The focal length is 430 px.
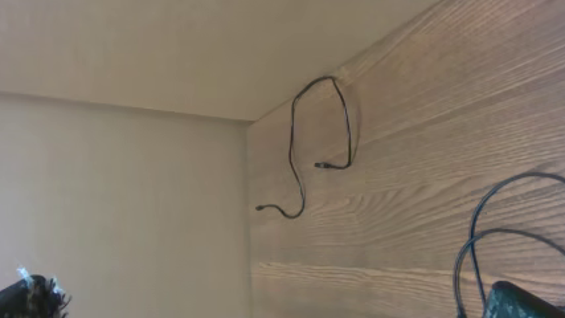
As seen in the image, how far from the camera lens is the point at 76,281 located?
3.144 feet

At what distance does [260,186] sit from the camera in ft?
3.73

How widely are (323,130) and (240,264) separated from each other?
48.2 centimetres

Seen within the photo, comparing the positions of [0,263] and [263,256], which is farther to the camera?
[263,256]

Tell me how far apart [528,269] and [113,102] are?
0.88 m

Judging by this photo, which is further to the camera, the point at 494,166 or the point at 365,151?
the point at 365,151

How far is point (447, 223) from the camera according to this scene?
1.923 ft

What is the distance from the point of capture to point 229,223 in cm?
115.5

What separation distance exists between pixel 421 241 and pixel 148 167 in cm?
69.4

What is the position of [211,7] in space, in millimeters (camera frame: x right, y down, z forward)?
(-102, -216, 605)

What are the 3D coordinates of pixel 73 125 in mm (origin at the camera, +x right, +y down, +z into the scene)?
(-487, -79, 990)

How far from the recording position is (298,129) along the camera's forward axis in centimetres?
96.5

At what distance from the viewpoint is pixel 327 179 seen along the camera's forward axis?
852 millimetres

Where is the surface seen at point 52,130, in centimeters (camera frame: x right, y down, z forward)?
(-52.4, -6.5, 96.7)

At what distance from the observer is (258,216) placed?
112.7cm

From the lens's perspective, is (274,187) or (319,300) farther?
(274,187)

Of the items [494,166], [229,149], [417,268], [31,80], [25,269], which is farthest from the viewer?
[229,149]

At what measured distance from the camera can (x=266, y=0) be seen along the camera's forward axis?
1.944ft

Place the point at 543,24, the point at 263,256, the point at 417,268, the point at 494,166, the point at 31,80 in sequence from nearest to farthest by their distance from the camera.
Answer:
the point at 543,24 → the point at 494,166 → the point at 417,268 → the point at 31,80 → the point at 263,256

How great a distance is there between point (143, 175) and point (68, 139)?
0.19 metres

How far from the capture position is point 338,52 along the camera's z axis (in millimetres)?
759

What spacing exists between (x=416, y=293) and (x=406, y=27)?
403mm

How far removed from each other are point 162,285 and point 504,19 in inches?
35.75
